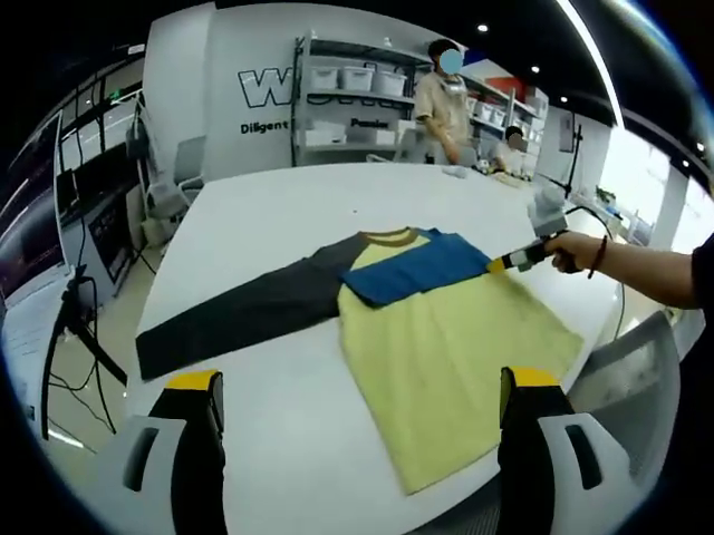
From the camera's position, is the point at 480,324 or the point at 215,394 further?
the point at 480,324

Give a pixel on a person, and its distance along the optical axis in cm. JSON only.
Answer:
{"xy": [444, 100], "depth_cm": 129.0}

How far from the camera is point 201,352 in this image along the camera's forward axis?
23.6 cm

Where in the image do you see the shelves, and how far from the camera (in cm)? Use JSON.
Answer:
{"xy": [357, 95], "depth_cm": 178.3}

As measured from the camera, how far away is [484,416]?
0.20 metres

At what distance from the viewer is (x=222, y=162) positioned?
79.92 inches

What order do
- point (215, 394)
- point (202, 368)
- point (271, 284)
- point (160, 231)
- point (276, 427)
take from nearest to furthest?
point (215, 394) → point (276, 427) → point (202, 368) → point (271, 284) → point (160, 231)

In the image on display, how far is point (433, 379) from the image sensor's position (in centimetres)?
24.1

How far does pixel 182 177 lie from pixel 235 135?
0.81m

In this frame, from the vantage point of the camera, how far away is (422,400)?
0.22 m

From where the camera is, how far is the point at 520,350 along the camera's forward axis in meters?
0.27

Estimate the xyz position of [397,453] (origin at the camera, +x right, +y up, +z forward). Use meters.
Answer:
(0.033, -0.176, 0.172)

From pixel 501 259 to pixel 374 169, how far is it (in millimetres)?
788

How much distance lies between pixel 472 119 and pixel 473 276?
3.27m

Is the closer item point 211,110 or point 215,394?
point 215,394

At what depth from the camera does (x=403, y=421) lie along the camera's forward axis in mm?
199

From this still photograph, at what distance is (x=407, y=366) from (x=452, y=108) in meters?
1.75

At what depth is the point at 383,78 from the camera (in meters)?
1.73

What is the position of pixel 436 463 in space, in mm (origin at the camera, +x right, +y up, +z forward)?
(71, -188, 160)
